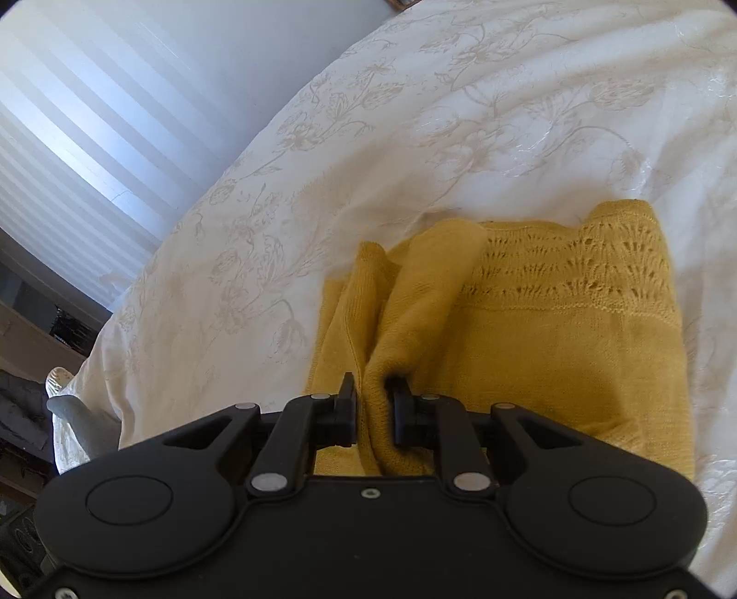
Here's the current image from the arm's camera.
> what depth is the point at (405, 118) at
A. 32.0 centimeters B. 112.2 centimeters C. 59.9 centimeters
A. 32.0 centimeters
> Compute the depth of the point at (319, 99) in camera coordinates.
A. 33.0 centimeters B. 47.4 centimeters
B. 47.4 centimeters
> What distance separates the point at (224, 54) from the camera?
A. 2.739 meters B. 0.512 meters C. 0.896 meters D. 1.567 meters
C. 0.896 meters
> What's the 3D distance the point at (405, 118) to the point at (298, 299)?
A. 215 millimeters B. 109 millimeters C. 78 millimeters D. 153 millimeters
A. 215 millimeters
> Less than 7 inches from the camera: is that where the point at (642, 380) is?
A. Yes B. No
A. Yes
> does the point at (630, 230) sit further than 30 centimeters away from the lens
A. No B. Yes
A. No
